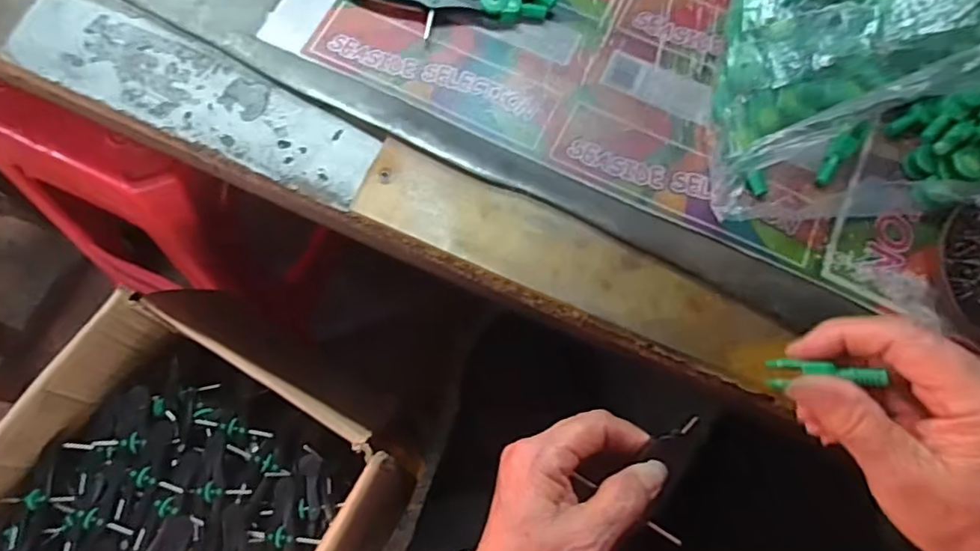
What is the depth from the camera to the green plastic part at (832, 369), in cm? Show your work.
Edges: (768, 372), (890, 375)
Real span across the line of sight ≈ 5.4 cm
Span in the image = √((890 - 768)² + (375 - 372)²) = 122 px
Focal length ≈ 590 px
Distance from the camera = focal length × real span / span in the image = 590 × 5.4 / 122 = 26.1 cm
